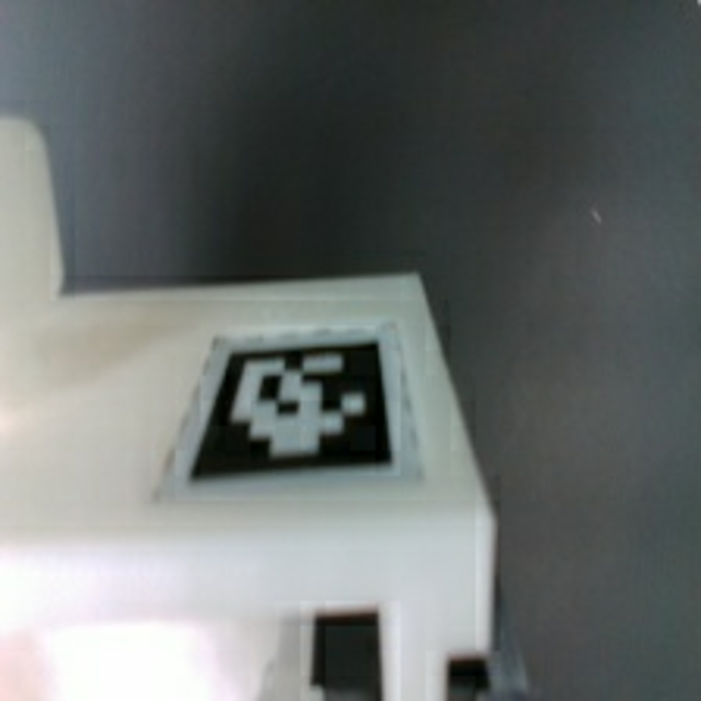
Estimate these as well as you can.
Determine whether the surface at [179, 32] or the surface at [668, 455] is closer to the camera.
the surface at [179, 32]

